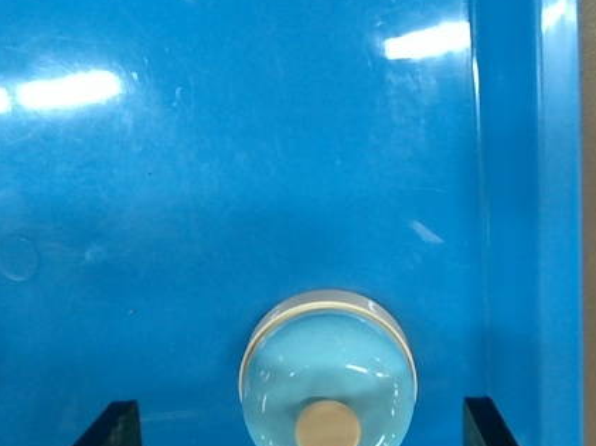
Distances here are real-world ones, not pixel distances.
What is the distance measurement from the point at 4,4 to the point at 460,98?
16.2cm

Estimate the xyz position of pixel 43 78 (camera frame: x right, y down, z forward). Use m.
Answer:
(-0.090, -0.051, 0.198)

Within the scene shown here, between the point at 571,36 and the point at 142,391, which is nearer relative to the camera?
the point at 571,36

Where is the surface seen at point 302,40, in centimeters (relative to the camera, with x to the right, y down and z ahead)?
(0.2, -6.3, 18.9)

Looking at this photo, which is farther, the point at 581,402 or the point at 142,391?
the point at 142,391

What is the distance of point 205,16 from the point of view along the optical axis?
190mm

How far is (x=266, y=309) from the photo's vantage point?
20.8 centimetres

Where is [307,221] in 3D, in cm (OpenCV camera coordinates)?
(0.4, -0.1, 20.1)

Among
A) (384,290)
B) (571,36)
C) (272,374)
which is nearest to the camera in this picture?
(571,36)

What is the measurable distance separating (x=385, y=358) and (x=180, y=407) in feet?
0.286

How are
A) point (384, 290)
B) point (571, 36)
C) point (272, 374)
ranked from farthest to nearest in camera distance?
point (384, 290) > point (272, 374) > point (571, 36)

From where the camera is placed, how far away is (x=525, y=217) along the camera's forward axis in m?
0.172

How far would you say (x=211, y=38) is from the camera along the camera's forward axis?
0.627 feet

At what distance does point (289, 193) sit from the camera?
19.9 centimetres

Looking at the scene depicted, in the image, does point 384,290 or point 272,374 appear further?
point 384,290

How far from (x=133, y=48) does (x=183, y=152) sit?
0.129 feet

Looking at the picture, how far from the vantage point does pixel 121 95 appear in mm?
197

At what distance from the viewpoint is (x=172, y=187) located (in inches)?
7.94

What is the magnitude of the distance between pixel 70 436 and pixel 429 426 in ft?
0.462

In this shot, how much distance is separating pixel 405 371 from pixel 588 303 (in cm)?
7.8

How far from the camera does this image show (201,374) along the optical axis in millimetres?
215

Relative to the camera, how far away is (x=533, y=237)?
0.170m

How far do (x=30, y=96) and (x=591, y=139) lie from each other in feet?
0.662
